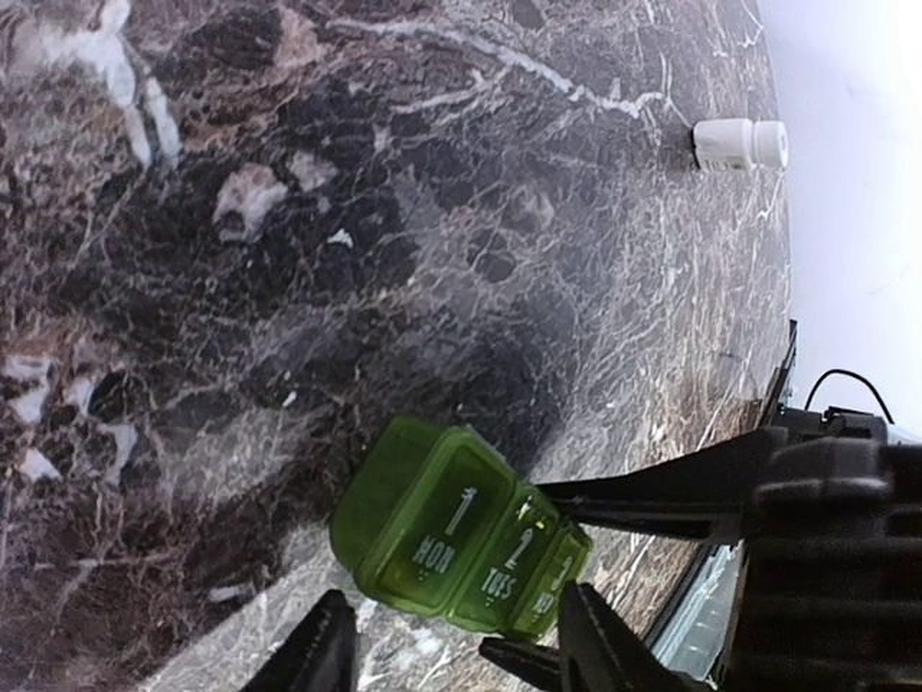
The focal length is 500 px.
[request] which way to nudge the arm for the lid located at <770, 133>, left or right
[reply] right
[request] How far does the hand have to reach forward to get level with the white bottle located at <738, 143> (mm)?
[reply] 179 millimetres
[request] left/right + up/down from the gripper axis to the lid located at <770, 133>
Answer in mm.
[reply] right: 163 millimetres, up: 106 millimetres
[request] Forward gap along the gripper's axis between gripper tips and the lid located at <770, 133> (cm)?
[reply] 16.8 centimetres
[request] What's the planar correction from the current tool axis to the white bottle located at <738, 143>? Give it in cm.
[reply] right: 15.0 centimetres, up: 9.8 centimetres
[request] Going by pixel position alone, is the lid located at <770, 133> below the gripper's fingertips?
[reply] no
